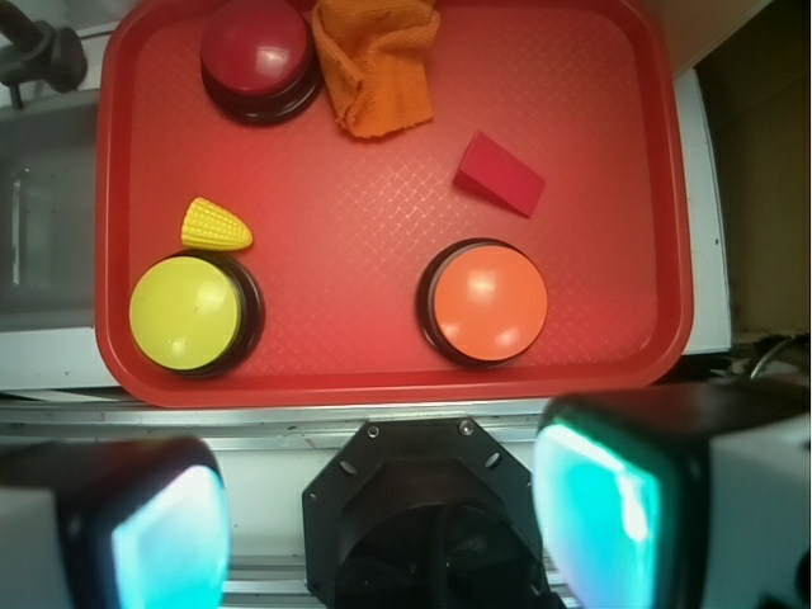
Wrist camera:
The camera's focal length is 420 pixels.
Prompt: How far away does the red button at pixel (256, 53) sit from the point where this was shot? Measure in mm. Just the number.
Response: 269

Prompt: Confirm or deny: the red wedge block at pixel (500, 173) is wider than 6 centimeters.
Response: Nope.

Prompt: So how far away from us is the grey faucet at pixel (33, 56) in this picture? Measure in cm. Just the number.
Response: 26.7

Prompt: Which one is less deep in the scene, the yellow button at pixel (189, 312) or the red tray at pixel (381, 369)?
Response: yellow button

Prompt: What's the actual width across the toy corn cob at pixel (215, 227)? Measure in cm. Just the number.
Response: 2.9

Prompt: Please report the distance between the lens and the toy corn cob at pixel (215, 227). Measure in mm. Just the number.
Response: 277

